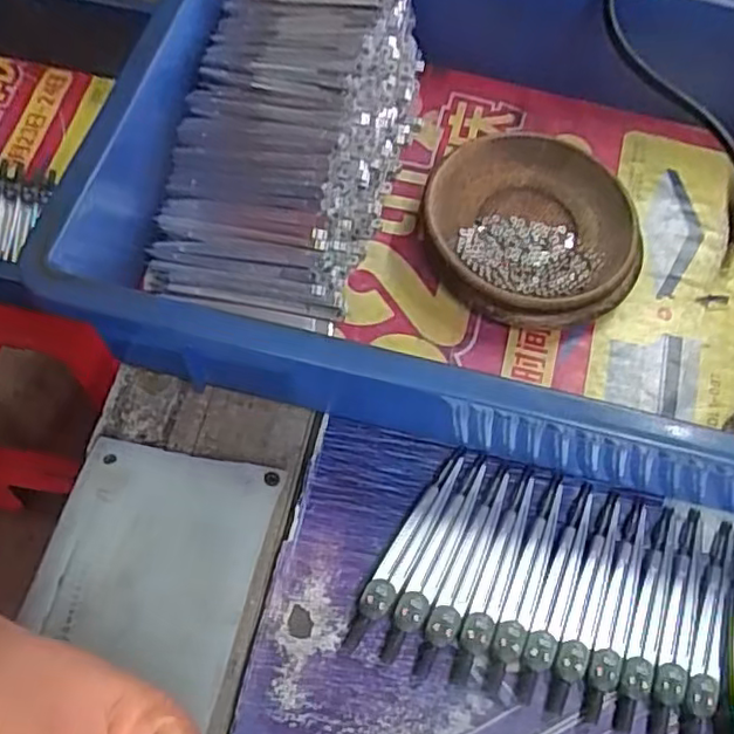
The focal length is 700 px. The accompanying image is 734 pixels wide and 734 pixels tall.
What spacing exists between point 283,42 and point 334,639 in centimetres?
30.1

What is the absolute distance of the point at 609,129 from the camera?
46.1 centimetres

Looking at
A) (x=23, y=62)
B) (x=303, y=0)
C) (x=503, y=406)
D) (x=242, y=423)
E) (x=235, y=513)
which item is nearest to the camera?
(x=503, y=406)

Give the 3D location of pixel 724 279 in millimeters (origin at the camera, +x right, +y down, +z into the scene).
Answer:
(204, -46, 409)

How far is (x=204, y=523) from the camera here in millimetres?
323

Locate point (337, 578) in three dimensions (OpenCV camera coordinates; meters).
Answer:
(-0.014, 0.101, 0.316)

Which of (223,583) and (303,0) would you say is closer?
(223,583)

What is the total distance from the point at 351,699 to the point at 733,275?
31.7 centimetres

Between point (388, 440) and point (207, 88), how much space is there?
20.3 cm

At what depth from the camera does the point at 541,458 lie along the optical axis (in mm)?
343

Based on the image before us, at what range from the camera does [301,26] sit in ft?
1.316

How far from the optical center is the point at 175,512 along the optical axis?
0.326 meters

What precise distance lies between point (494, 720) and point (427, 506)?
104mm

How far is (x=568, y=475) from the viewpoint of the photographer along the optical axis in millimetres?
345

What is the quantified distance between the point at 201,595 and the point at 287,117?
0.235 m

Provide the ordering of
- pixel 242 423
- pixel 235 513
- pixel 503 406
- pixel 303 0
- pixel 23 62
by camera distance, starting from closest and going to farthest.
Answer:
pixel 503 406 → pixel 235 513 → pixel 242 423 → pixel 303 0 → pixel 23 62

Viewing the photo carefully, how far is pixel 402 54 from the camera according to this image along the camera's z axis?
410 millimetres

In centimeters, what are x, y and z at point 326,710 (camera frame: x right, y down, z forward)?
(-1.8, 15.2, 28.5)

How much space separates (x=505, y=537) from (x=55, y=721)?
210 mm

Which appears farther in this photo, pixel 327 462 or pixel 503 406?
pixel 327 462

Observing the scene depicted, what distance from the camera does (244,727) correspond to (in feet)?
0.915

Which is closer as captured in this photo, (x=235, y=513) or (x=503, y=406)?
(x=503, y=406)

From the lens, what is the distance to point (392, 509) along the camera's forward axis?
0.335 metres
